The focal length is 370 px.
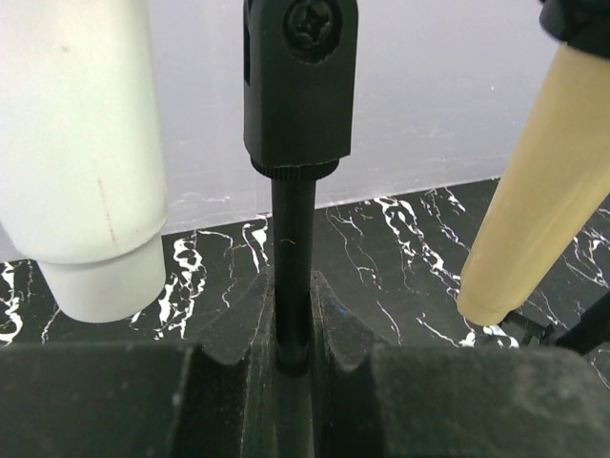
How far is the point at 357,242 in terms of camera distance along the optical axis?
39.7 cm

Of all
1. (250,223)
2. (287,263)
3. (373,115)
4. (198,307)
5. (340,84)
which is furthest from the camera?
(250,223)

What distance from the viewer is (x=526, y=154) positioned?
0.410 ft

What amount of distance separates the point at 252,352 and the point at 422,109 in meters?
0.368

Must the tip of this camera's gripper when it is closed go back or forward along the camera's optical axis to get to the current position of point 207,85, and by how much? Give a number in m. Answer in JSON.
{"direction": "forward", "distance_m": 0.142}

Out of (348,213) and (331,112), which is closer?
(331,112)

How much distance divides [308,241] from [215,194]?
286 mm

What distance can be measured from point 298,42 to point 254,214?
33.9cm

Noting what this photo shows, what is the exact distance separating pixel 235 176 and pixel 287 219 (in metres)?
0.278

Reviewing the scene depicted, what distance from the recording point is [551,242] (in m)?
0.141

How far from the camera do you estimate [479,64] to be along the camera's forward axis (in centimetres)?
35.9

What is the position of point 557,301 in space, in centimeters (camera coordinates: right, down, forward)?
(25.5, 6.9, 36.3)

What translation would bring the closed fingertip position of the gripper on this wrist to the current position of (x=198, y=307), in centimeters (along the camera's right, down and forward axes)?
(-8.7, 4.9, 18.3)

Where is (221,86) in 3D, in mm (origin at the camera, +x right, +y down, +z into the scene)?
(-61, -116, 296)

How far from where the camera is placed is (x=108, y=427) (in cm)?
3.0

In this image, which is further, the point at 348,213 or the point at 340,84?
the point at 348,213

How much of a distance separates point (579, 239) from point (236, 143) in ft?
1.302

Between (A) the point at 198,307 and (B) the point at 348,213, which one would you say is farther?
(B) the point at 348,213

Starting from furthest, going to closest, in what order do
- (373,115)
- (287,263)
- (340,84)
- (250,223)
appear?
(250,223)
(373,115)
(287,263)
(340,84)

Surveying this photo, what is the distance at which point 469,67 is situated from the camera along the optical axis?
1.173 feet

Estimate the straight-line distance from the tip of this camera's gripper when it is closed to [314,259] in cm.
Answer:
23.0

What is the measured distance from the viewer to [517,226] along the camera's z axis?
14.1 cm

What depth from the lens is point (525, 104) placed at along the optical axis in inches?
16.51

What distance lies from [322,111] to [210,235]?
0.327 m

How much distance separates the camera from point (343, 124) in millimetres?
81

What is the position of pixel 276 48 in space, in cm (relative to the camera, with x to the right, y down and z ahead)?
(-0.4, -3.6, 7.3)

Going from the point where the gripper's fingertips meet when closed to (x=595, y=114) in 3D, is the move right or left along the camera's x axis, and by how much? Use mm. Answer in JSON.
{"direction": "right", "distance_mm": 84}
